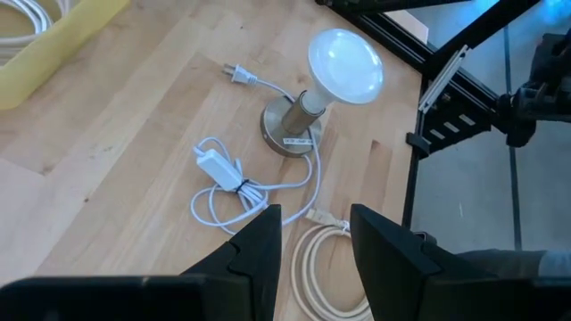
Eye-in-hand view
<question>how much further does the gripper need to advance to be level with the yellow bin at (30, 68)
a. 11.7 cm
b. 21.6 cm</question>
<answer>b</answer>
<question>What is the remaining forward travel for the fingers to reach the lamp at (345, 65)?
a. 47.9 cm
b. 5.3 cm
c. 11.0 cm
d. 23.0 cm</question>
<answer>d</answer>
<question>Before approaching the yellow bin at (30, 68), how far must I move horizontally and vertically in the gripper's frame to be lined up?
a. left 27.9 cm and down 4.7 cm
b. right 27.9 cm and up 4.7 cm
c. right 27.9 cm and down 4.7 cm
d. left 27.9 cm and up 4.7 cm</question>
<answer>d</answer>
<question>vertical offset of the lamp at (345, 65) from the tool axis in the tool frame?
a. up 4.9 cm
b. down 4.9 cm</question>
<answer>a</answer>
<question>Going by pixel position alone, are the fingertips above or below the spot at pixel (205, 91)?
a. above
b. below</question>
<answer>b</answer>
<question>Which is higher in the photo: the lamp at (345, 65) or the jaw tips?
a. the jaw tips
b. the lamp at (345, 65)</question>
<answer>b</answer>
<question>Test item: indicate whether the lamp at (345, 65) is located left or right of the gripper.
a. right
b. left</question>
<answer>a</answer>
